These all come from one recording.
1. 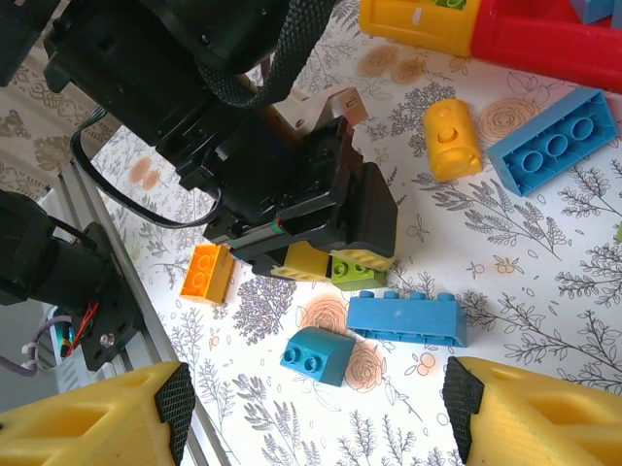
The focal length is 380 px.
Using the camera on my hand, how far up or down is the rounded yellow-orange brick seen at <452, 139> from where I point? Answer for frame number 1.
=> 22 millimetres up
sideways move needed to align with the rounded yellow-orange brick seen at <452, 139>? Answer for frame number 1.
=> 91 millimetres right
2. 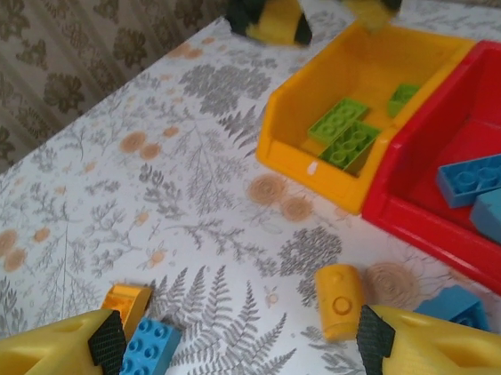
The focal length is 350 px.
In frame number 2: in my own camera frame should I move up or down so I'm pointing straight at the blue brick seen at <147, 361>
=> Down
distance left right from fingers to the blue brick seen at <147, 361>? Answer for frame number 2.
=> 69 millimetres left
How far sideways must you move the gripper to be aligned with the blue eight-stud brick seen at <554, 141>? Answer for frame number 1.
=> 144 millimetres right
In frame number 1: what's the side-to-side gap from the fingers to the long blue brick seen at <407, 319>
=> 51 millimetres right
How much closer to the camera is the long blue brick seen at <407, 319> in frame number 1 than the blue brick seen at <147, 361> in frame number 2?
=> 57 millimetres
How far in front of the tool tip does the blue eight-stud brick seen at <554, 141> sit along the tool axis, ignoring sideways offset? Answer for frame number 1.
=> 156 millimetres
